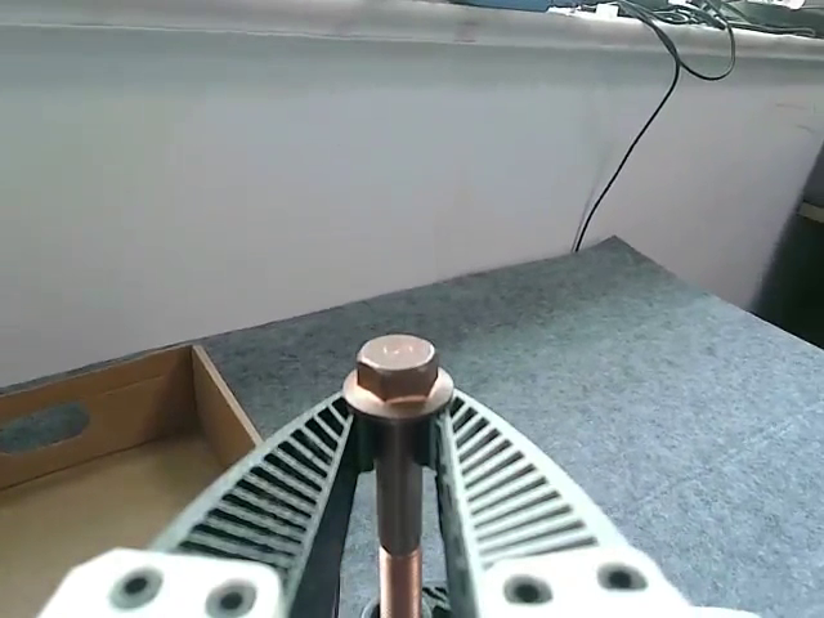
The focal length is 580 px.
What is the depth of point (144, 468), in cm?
34.8
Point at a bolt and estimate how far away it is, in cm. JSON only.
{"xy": [398, 388], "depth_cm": 11.1}
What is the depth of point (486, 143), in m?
0.557
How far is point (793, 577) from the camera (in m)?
0.345
